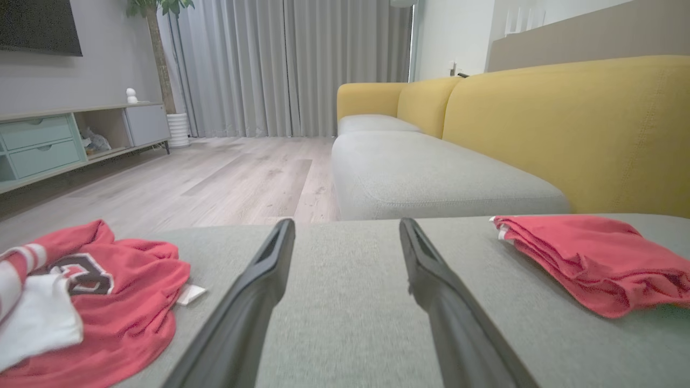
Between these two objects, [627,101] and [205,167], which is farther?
[205,167]

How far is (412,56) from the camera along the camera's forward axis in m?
3.253

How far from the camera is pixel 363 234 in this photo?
15.49 inches

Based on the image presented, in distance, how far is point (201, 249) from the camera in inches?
14.14

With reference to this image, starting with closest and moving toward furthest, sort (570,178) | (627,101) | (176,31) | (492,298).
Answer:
(492,298) < (627,101) < (570,178) < (176,31)

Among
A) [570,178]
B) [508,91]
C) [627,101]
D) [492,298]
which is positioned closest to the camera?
[492,298]

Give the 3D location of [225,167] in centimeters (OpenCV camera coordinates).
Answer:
(-98.7, -31.7, 216.7)

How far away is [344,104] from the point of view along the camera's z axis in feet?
9.223

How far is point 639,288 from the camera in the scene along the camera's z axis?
0.212m

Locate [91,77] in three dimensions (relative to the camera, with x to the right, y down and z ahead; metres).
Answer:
(-2.082, -1.058, 2.064)

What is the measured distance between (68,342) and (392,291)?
270 mm

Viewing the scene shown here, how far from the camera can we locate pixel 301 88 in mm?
3432

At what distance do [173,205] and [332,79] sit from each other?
2.690 m

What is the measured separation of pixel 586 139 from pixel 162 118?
3035mm

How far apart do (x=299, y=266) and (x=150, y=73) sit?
352.8 centimetres

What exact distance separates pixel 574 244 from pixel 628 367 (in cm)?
11.5

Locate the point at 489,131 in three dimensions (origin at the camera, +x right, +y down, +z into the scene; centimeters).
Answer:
(62.1, -31.9, 112.8)

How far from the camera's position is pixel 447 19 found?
2.214 metres

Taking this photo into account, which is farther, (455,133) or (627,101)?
(455,133)

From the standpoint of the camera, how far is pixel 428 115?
1.814 m

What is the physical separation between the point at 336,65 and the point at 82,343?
3.698 meters

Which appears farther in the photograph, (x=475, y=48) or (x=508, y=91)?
(x=475, y=48)

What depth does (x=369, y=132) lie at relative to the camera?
1.405m
